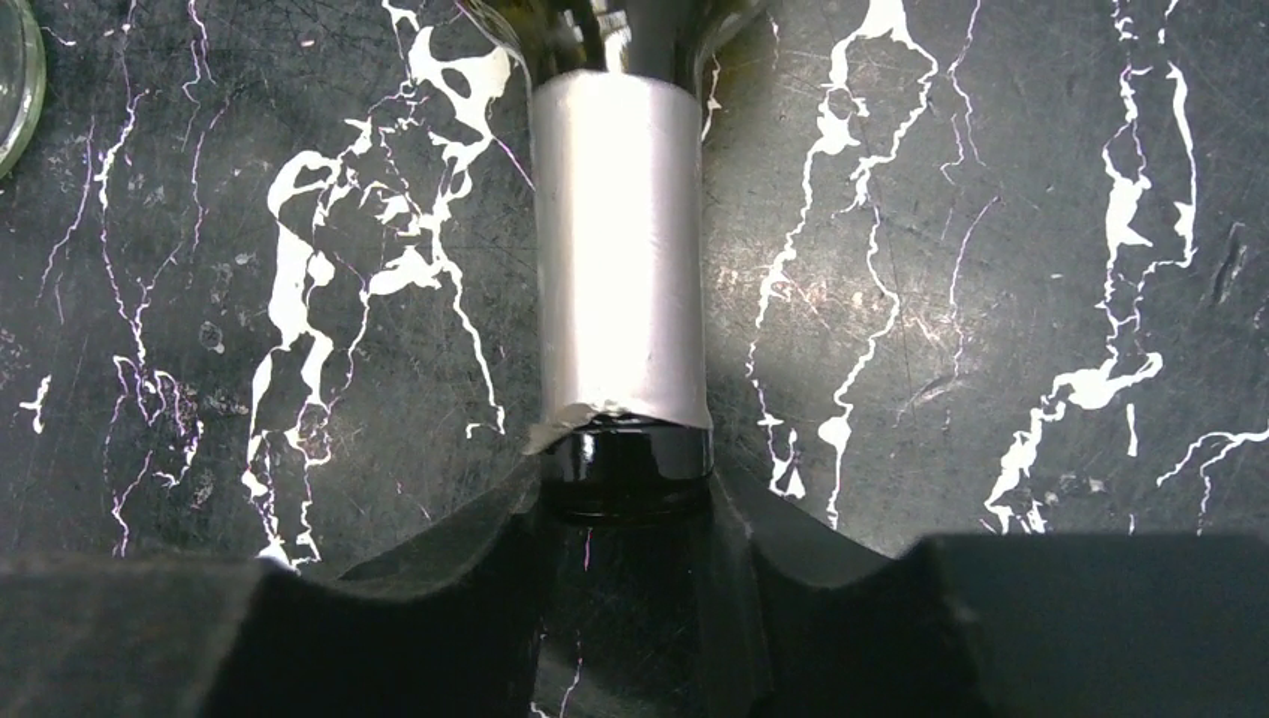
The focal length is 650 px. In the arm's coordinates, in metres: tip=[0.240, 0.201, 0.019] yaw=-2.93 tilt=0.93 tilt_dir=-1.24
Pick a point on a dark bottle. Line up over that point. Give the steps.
Dark bottle: pixel (614, 53)
Spot straight below the gripper: (627, 448)
Error right in the image ≈ 0.006 m
Error up in the image ≈ 0.067 m
Image right, in the arm's axes = (cos(yaw), sin(yaw)) = (cos(-2.93), sin(-2.93)) = (-0.978, -0.210)
Image up, in the arm's axes = (-sin(yaw), cos(yaw)) = (0.210, -0.978)
Move = error right × image right + error up × image up = 0.006 × (-0.978, -0.210) + 0.067 × (0.210, -0.978) = (0.008, -0.067) m
Goal = tip + move = (0.240, 0.201) + (0.008, -0.067) = (0.248, 0.134) m
Distance to move = √(0.008² + (-0.067)²) = 0.067 m
Lined up to begin with (within 0.02 m)? 0.067 ≥ 0.02, so no
